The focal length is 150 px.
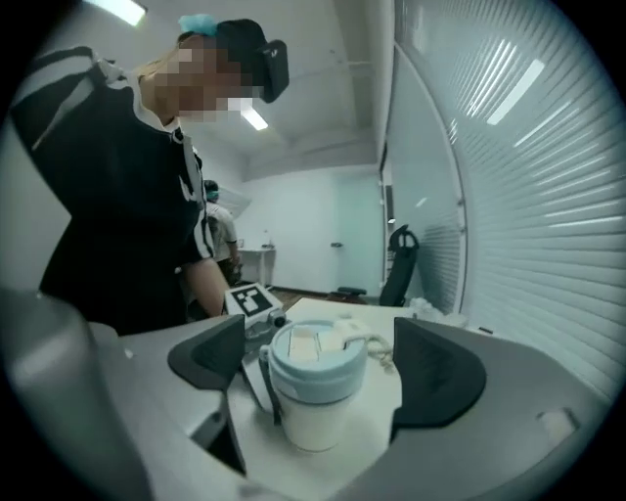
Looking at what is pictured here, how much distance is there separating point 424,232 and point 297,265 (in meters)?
2.25

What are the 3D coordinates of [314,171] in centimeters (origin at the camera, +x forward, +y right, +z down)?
(258.4, -2.1, -146.9)

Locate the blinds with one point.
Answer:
(509, 197)

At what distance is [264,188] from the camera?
9.667 ft

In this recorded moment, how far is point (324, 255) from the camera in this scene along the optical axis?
255.5cm

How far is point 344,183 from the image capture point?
7.895 feet

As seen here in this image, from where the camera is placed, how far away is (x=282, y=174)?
2.81 m

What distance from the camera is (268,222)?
2916mm

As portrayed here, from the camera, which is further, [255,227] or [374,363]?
[255,227]

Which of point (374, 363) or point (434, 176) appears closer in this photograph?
point (374, 363)

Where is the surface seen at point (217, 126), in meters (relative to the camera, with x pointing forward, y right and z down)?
(2.021, -1.880, -2.361)

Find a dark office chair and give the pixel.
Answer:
(400, 265)

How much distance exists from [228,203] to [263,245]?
110.2cm

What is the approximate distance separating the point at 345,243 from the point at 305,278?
0.98 meters

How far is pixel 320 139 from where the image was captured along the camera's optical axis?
2.54 metres

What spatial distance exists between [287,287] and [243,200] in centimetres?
201.8

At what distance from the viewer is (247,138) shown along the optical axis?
2.53 metres

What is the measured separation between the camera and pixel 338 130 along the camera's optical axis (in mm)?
2425
